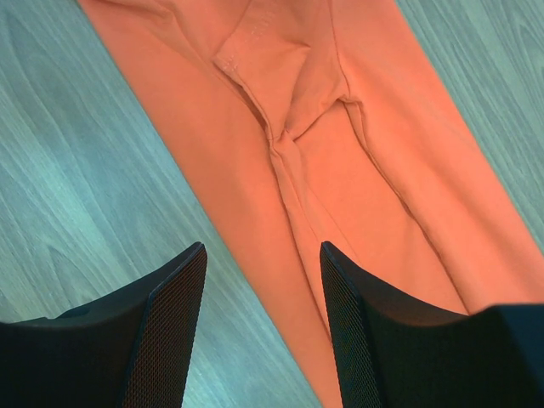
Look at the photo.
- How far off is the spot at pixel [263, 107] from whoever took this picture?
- 26.5 cm.
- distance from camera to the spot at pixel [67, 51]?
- Approximately 25.3 cm.
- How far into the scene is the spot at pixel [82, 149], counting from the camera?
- I'd say 25.4 cm.
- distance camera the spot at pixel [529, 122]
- The spot at pixel [529, 122] sits about 31.7 cm away.
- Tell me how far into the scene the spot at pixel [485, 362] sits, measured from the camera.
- Approximately 3.8 cm.
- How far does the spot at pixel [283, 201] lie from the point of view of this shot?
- About 27.2 cm.
